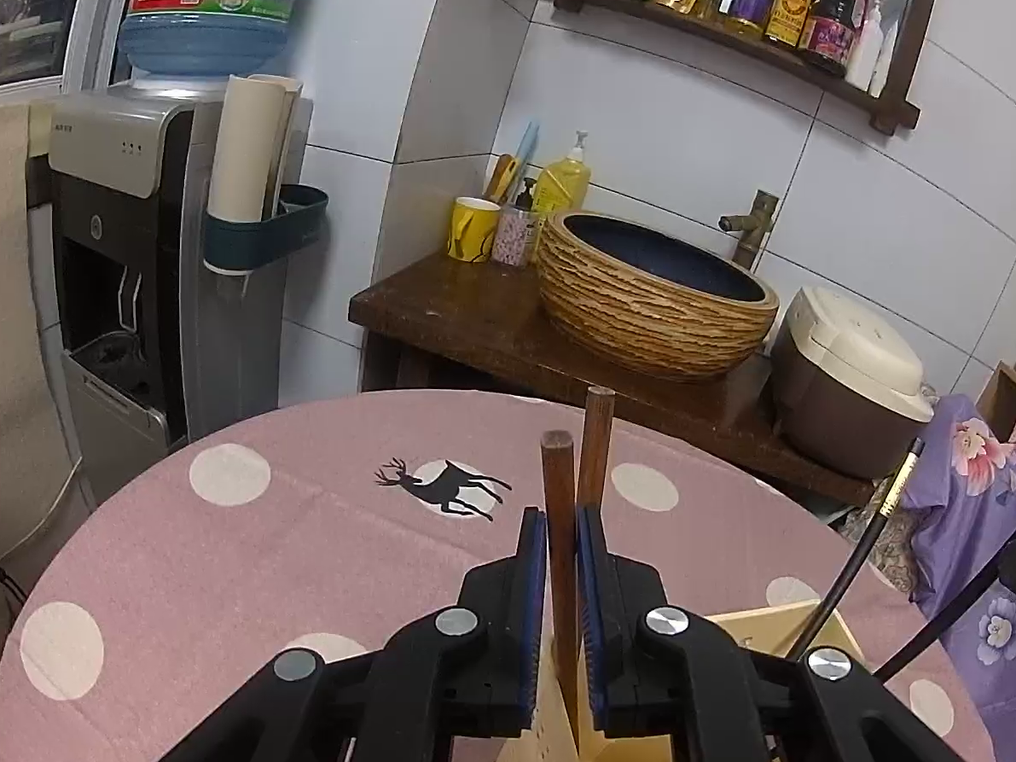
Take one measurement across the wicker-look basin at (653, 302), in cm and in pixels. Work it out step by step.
Real span ≈ 33.5 cm
Edge pixels: (536, 256), (758, 345)
Span in the image = √((758 - 536)² + (345 - 256)²) = 239 px
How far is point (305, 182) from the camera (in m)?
0.680
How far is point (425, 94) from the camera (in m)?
0.638
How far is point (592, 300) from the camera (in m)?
0.668
